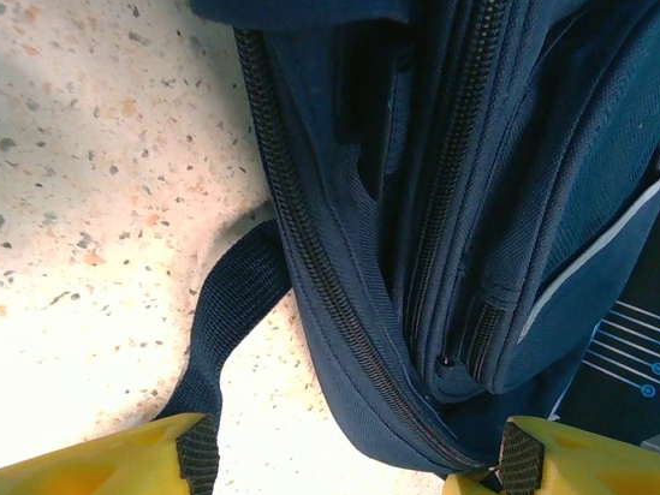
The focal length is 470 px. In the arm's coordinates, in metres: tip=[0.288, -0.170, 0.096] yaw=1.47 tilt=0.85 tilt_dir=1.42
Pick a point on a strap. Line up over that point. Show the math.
Strap: at (224, 328)
Going straight down, the gripper lands at: (149, 288)
Error right in the image ≈ 0.016 m
Error up in the image ≈ -0.016 m
Image right, in the arm's axes = (cos(yaw), sin(yaw)) = (cos(1.47), sin(1.47)) = (0.101, 0.995)
Image up, in the arm's axes = (-sin(yaw), cos(yaw)) = (-0.995, 0.101)
Move = error right × image right + error up × image up = 0.016 × (0.101, 0.995) + (-0.016) × (-0.995, 0.101) = (0.018, 0.014) m
New position = tip + move = (0.288, -0.170) + (0.018, 0.014) = (0.306, -0.156) m
Distance to move = √(0.018² + 0.014²) = 0.023 m
Lined up to begin with (within 0.02 m)? 0.023 ≥ 0.02, so no
